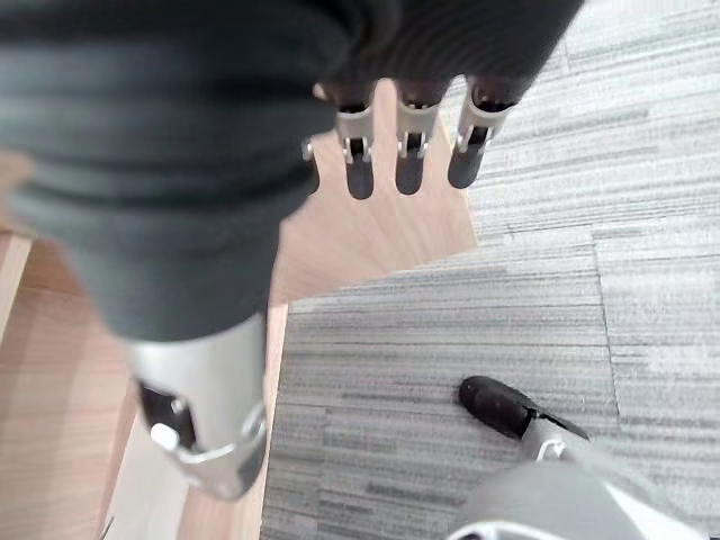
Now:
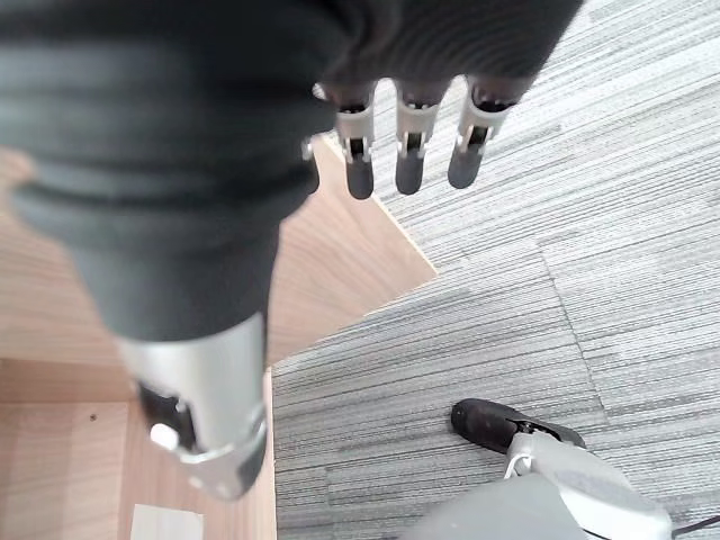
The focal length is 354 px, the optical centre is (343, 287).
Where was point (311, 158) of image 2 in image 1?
on the gripper
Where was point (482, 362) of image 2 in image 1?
[502, 344]
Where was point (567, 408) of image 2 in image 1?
[580, 407]
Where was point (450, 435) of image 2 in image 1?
[454, 406]
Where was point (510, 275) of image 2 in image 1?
[554, 262]
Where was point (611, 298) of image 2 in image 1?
[656, 308]
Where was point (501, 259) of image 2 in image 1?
[548, 244]
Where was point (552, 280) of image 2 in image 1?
[599, 277]
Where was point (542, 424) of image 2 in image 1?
[552, 416]
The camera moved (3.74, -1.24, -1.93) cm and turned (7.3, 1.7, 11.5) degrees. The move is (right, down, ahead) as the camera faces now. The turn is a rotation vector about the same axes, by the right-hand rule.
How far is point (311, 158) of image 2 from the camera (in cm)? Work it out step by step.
In image 1: it moves with the camera, so can't triangulate
Depth by eye ≈ 7.1 cm
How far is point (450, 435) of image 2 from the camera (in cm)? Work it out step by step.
In image 1: (454, 406)
Lens distortion: small
With the camera's turn undone = (454, 406) rotated by (-7.3, -1.7, -11.5) degrees = (475, 432)
Disparity in x = 475 − 450 = 25 px
Pixels from centre = 475 − 343 = 132 px
Depth = (focal length × move right − pixels from centre × move ahead) / disparity = (354 × 3.74 − 132 × (-1.93)) / 25 = (1323.96 − (-254.76)) / 25 = 1578.72 / 25 = 63.1 cm
